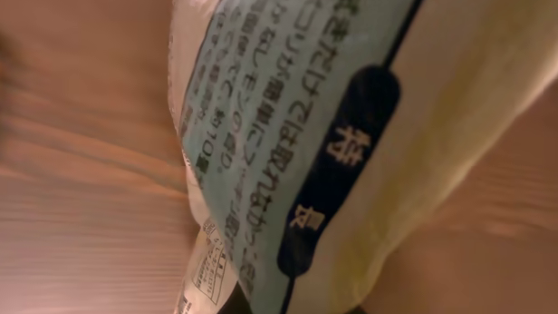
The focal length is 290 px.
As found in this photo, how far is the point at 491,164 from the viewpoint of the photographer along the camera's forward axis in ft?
1.353

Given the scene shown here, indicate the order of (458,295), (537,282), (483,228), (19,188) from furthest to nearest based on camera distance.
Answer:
(537,282) > (483,228) > (458,295) > (19,188)

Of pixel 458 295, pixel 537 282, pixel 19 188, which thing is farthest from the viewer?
pixel 537 282

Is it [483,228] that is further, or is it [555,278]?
[555,278]

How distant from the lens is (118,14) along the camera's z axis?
229 millimetres

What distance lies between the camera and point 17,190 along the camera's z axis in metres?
0.190

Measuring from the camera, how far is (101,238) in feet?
0.676

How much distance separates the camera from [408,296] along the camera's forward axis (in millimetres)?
315

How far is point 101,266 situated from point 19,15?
0.183 meters

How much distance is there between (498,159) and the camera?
423 millimetres

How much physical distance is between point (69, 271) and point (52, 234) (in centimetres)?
2.7

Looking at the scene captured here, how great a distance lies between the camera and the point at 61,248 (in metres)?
0.196

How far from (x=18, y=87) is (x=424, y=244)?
39.9 centimetres

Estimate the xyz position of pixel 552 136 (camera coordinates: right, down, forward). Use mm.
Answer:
(467, -35, 496)

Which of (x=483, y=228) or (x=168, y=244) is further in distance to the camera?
(x=483, y=228)

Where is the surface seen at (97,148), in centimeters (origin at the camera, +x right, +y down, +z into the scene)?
(-13.2, -0.6, 21.2)

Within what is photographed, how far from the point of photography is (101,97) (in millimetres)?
217

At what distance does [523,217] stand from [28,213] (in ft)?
1.883

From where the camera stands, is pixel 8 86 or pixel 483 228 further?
pixel 483 228

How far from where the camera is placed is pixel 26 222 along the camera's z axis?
0.623 feet

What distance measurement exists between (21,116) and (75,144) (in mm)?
36

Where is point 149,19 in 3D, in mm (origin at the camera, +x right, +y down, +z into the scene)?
(-107, -113, 239)

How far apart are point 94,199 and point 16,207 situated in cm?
4.3
